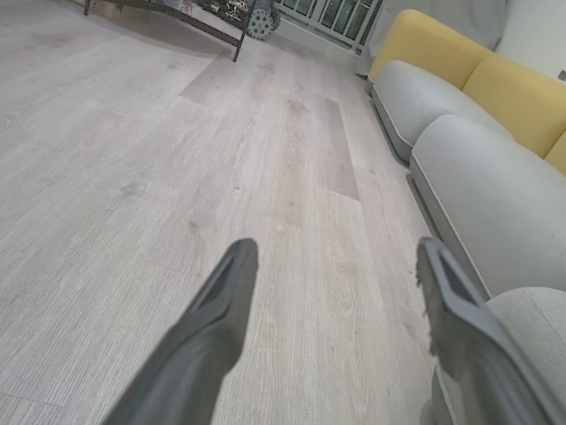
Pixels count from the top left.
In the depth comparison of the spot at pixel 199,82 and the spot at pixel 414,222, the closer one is the spot at pixel 414,222.
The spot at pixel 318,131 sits 6.1 feet from the camera.
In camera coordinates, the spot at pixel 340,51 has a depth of 11.7 feet.
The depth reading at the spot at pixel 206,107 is 5.2 feet.
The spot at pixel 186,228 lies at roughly 3.2 feet from the camera.
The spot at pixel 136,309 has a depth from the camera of 2.4 feet.
